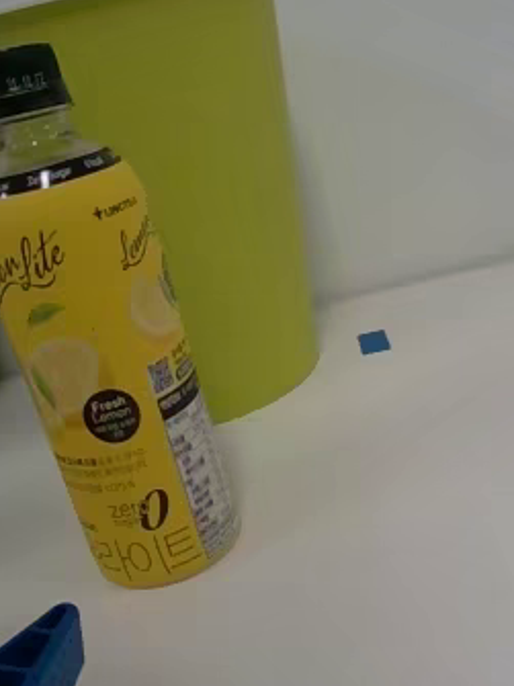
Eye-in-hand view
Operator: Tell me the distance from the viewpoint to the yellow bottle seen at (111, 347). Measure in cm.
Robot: 29.0
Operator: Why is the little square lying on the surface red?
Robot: The little square is actually blue, not red.
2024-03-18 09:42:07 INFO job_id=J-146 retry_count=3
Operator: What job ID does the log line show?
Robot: The job ID in the log line is J-146.
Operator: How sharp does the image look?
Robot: Somewhat soft and slightly blurry.
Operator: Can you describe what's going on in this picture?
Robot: A yellow drink bottle with a black cap stands on a white surface in front of a yellow-green container. A small blue square lies on the surface to the right, near a pale wall. Part of a blue gripper finger shows at the lower left.
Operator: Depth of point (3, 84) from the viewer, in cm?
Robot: 27.4
